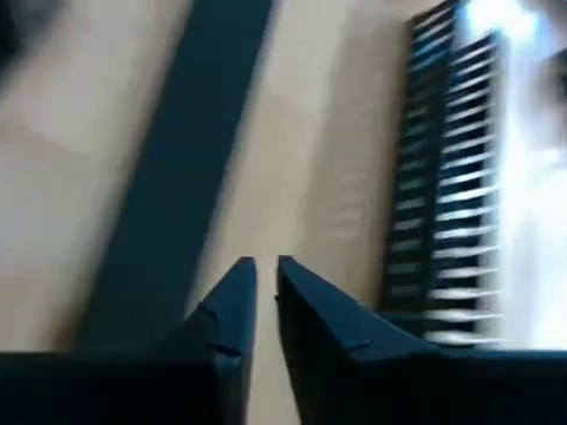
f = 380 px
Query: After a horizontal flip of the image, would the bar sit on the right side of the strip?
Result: No.
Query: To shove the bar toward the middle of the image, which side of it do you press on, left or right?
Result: Right.
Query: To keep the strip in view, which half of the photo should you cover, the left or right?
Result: Right.
